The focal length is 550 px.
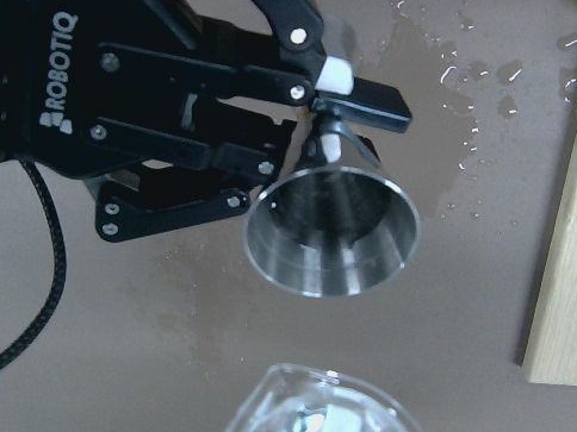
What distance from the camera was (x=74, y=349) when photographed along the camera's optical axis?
0.50 meters

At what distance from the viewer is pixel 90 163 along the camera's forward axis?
187 millimetres

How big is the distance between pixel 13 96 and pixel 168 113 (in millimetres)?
46

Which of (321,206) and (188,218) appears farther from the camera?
(188,218)

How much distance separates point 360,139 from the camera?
18.2 centimetres

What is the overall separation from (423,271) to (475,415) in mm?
157

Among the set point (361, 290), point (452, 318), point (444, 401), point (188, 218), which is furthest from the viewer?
point (444, 401)

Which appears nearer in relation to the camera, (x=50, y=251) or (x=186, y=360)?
(x=50, y=251)

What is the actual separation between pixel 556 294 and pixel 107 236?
326 mm

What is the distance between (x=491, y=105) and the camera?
36.0 centimetres

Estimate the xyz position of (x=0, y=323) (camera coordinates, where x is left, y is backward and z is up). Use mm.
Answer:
(260, -494, -97)

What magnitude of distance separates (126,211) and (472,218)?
0.27m

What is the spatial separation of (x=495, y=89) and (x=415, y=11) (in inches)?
2.87

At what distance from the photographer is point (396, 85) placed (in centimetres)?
35.9

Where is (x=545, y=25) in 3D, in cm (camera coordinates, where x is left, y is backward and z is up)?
(-15.5, -33.3, 11.5)

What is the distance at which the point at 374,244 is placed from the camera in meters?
0.17

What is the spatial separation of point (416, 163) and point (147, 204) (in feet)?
0.75

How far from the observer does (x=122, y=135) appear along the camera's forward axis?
0.18m

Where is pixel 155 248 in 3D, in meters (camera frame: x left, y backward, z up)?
(0.106, -0.438, -0.026)

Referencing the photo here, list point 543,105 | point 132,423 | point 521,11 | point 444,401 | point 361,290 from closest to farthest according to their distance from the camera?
point 361,290
point 521,11
point 543,105
point 444,401
point 132,423

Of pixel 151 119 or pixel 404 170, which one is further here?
pixel 404 170

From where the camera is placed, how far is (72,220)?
1.422ft

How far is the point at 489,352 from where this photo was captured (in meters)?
0.46
